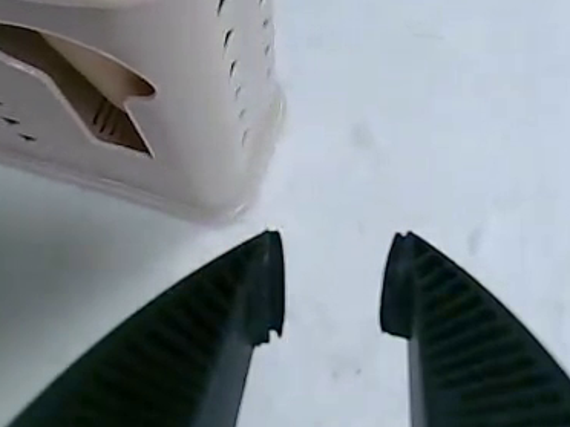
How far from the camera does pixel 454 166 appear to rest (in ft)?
0.97

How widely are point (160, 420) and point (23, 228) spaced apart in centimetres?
22.0

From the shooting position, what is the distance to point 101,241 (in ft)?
0.95

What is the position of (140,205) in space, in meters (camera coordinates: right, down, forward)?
(-0.060, -0.003, 0.293)

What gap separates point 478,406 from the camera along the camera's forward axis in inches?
3.61

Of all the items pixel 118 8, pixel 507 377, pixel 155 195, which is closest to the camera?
pixel 507 377

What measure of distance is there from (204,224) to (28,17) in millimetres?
143

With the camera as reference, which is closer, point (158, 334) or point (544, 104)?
point (158, 334)

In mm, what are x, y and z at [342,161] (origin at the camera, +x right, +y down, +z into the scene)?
(25, -23, 297)

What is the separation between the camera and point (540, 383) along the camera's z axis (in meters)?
0.10

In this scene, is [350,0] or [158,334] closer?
[158,334]

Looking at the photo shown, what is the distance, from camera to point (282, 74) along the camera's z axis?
0.31m

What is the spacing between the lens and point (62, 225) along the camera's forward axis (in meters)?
0.29

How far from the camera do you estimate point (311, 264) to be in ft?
0.93

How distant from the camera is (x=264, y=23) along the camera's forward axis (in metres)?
0.22

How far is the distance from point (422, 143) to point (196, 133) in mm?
125

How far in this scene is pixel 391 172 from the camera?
29.5 cm

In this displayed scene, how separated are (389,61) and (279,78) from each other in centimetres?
5.2

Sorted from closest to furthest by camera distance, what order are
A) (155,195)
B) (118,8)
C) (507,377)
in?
1. (507,377)
2. (118,8)
3. (155,195)

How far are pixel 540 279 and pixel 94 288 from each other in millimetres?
179

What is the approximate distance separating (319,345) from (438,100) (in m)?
0.12

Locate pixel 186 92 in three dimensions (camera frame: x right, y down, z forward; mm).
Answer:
(-26, -32, 182)

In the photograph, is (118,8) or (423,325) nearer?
(423,325)
